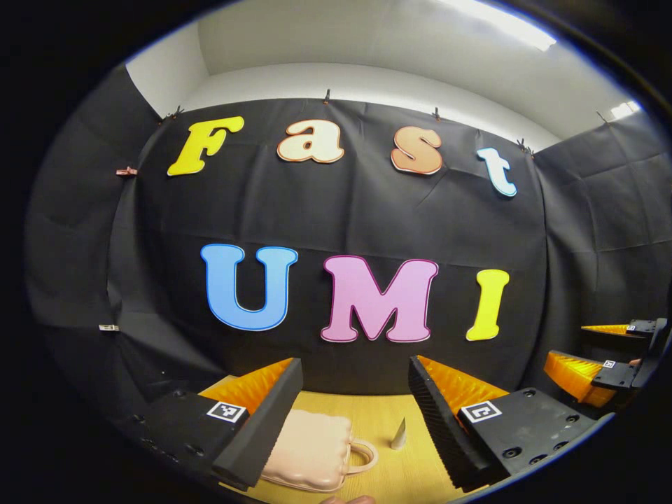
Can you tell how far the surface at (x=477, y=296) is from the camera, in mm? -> 672 mm
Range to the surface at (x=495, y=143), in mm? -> 694 mm
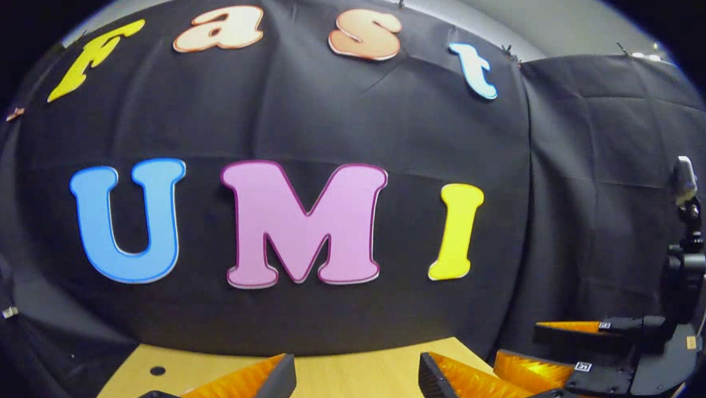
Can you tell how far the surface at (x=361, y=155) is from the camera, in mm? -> 535 mm
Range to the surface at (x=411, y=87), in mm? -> 554 mm
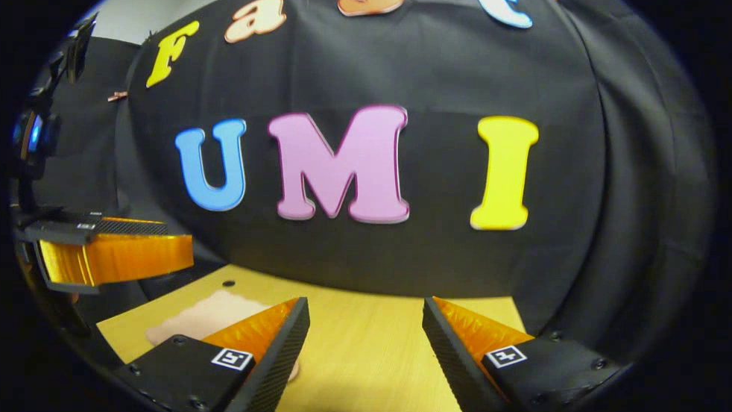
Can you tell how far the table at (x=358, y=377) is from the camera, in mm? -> 389 mm
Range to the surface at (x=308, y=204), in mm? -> 608 mm
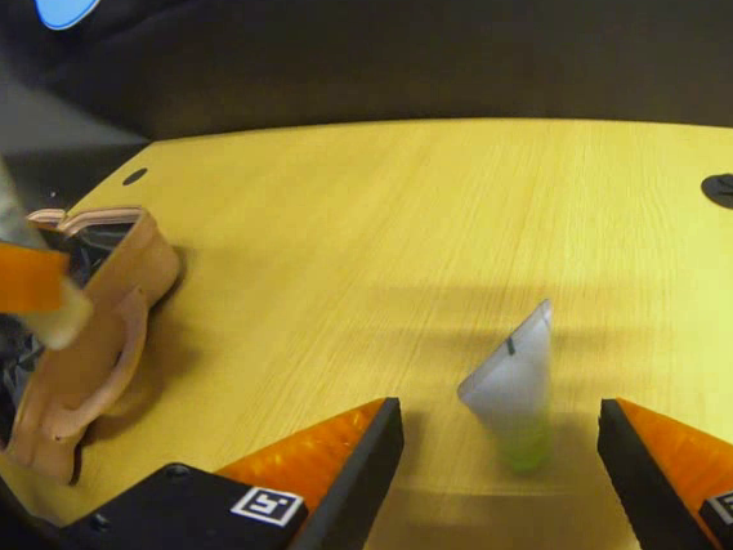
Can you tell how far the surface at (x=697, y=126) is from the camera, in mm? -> 298 mm
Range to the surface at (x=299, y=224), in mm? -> 384 mm
